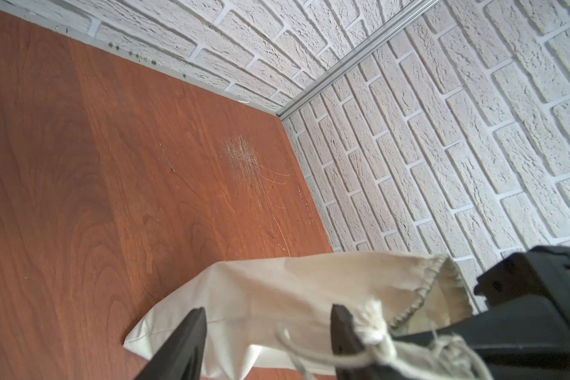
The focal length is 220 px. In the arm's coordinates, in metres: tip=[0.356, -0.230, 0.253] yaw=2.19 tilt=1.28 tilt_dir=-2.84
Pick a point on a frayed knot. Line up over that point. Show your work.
Frayed knot: pixel (373, 322)
Where the gripper would land: (99, 351)
Error right in the image ≈ 0.009 m
Error up in the image ≈ -0.006 m (as if seen from straight overhead; perspective puts the point's pixel above the landing spot)
Image right, in the arm's axes = (cos(yaw), sin(yaw)) = (cos(2.19), sin(2.19)) = (-0.580, 0.814)
Image up, in the arm's axes = (-sin(yaw), cos(yaw)) = (-0.814, -0.580)
Move = error right · image right + error up · image up = 0.009 · (-0.580, 0.814) + (-0.006) · (-0.814, -0.580) = (0.000, 0.011) m
New position = tip + move = (0.356, -0.230) + (0.000, 0.011) = (0.356, -0.219) m
Distance to move = √(0.000² + 0.011²) = 0.011 m
Lined up to begin with (within 0.02 m)? 0.011 < 0.02, so yes
